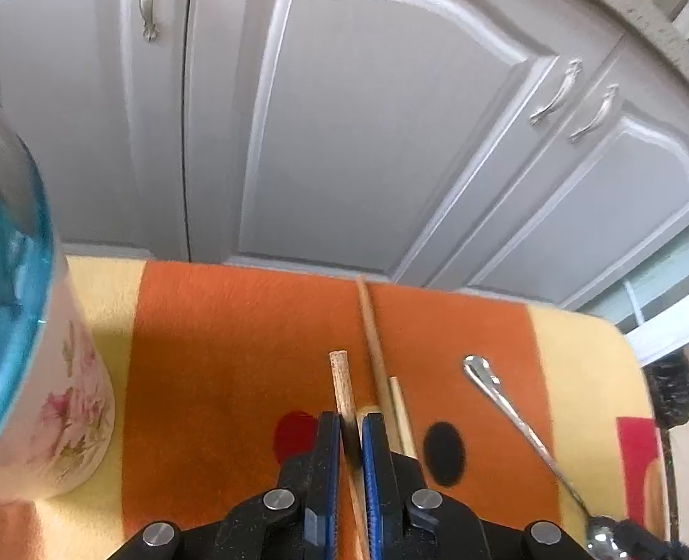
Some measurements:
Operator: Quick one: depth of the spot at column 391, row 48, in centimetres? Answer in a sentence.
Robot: Seen from the camera, the spot at column 391, row 48 lies at a depth of 35.4 cm.
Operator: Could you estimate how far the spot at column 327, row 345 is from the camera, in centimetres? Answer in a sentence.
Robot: From the viewpoint of this photo, the spot at column 327, row 345 is 21.1 cm away.
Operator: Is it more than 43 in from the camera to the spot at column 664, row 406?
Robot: nope
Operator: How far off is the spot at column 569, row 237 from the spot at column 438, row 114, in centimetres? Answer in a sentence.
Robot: The direct distance between the spot at column 438, row 114 and the spot at column 569, row 237 works out to 37.4 cm.
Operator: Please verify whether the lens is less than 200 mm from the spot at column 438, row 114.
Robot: nope
